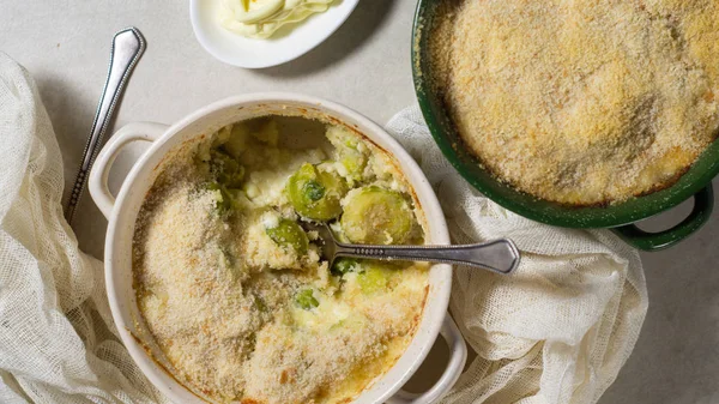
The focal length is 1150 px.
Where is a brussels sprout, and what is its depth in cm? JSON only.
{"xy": [376, 217], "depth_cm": 72.3}
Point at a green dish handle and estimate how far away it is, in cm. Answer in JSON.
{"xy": [675, 231], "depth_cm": 71.0}
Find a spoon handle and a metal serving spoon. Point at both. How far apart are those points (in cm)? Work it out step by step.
Spoon handle: at (108, 103), depth: about 79.2 cm
Metal serving spoon: at (458, 255), depth: about 69.2 cm
Difference across the image: about 25.3 cm
Depth difference = 79.2 - 69.2 = 10.0 cm
Straight-line distance = sqrt(difference across the image^2 + depth difference^2) = sqrt(25.3^2 + 10.0^2) = 27.2 cm
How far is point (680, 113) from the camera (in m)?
0.68
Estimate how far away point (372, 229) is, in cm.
72.9
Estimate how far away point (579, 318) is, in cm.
73.9
